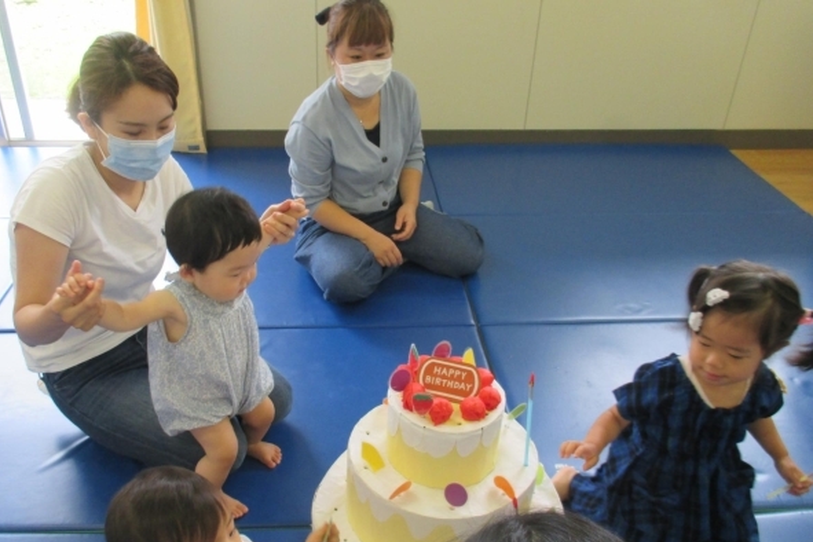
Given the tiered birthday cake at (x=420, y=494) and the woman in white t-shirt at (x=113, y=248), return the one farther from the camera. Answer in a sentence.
Between the tiered birthday cake at (x=420, y=494) and the woman in white t-shirt at (x=113, y=248), the one lying at greater depth is the woman in white t-shirt.

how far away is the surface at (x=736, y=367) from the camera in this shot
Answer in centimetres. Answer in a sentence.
The surface at (x=736, y=367) sits 167 cm from the camera.

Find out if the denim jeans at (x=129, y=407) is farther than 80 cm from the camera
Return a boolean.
true

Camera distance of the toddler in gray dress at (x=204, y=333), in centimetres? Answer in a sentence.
The toddler in gray dress at (x=204, y=333) has a depth from the camera of 181 cm.

